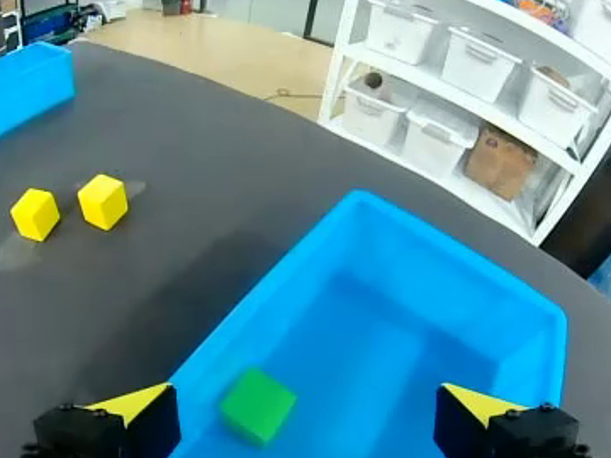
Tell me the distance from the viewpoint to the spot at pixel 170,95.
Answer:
44.5 centimeters.
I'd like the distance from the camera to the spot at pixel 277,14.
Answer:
302.3 centimeters.
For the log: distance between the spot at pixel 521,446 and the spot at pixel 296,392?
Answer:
15.9 centimeters.
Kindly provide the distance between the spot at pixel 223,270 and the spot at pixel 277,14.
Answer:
349.0 centimeters.
